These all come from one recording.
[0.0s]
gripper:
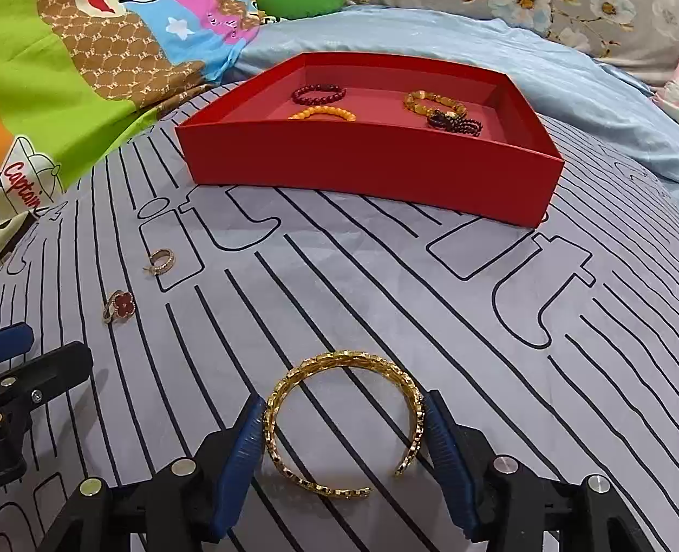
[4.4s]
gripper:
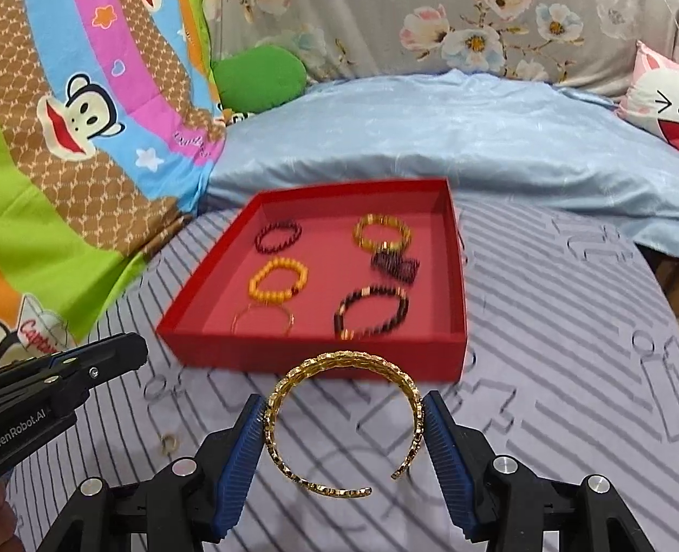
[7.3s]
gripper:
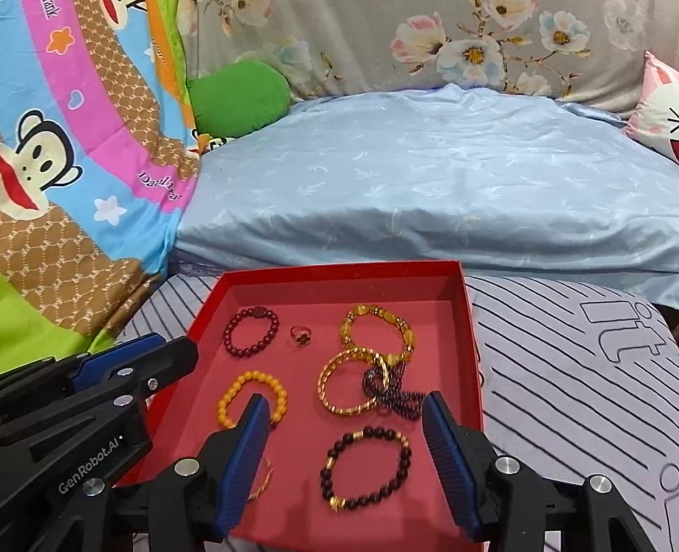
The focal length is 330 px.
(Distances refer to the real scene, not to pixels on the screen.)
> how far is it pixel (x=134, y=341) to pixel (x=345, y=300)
It's about 0.217 m.
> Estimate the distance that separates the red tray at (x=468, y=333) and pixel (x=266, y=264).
Best guess: 0.342 m.
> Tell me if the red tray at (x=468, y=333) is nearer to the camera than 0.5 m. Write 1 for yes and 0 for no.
1
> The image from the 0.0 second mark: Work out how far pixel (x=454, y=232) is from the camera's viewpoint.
It's 0.180 m away.
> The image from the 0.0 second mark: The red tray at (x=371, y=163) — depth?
I'd say 0.184 m.
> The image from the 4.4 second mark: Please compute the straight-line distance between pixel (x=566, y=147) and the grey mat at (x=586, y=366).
Best guess: 0.465 m.
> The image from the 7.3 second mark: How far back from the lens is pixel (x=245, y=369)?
Estimated at 0.296 m.
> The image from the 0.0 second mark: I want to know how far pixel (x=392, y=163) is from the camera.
Approximately 0.179 m.
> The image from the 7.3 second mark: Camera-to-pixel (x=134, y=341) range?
0.152 m or so.
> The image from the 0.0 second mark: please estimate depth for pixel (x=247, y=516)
It's roughly 0.093 m from the lens.
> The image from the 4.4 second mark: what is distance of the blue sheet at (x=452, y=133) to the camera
Roughly 0.541 m from the viewpoint.
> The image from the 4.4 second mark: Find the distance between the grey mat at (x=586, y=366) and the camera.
0.198 m, roughly.
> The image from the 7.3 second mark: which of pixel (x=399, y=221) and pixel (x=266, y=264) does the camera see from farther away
That would be pixel (x=266, y=264).
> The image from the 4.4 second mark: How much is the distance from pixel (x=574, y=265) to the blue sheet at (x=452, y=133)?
Around 0.355 m.
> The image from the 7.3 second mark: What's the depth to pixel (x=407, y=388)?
0.250 m, roughly.
